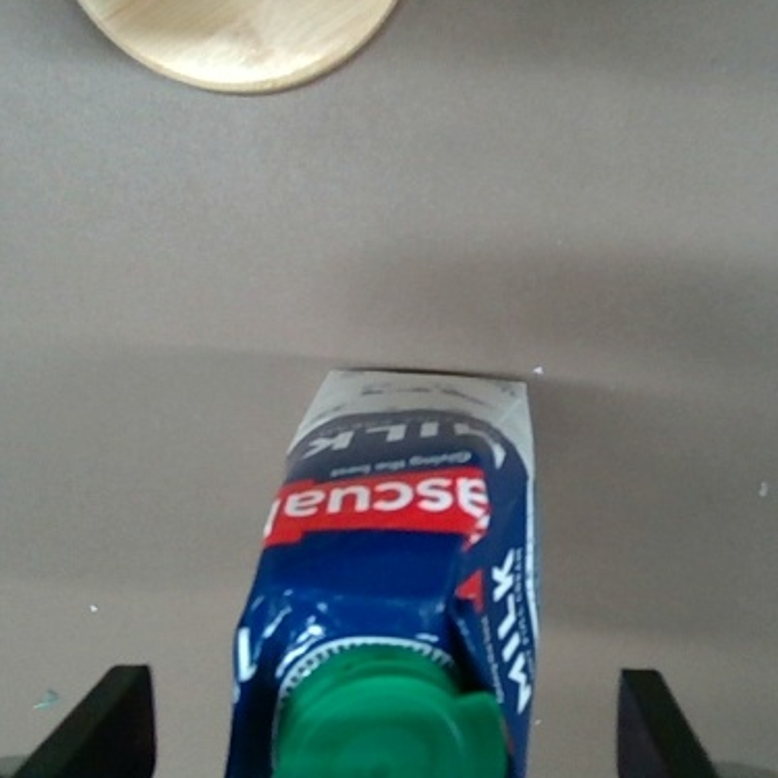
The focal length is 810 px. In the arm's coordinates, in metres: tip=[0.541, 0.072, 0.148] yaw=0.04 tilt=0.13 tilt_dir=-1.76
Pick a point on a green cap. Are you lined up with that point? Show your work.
Green cap: pixel (384, 752)
Spot straight below the gripper: (385, 717)
Error right in the picture ≈ 0.005 m
Error up in the picture ≈ 0.021 m (measured parallel to the ground, though from here the point appears below the landing spot)
Picture right, in the arm's axes = (cos(yaw), sin(yaw)) = (cos(0.04), sin(0.04)) = (0.999, 0.040)
Picture up, in the arm's axes = (-sin(yaw), cos(yaw)) = (-0.040, 0.999)
Move = error right × picture right + error up × picture up = 0.005 × (0.999, 0.040) + 0.021 × (-0.040, 0.999) = (0.004, 0.021) m
Goal = tip + move = (0.541, 0.072) + (0.004, 0.021) = (0.545, 0.093) m
Length of the move = √(0.004² + 0.021²) = 0.021 m
Lined up (within 0.02 m)? 0.021 ≥ 0.02, so no
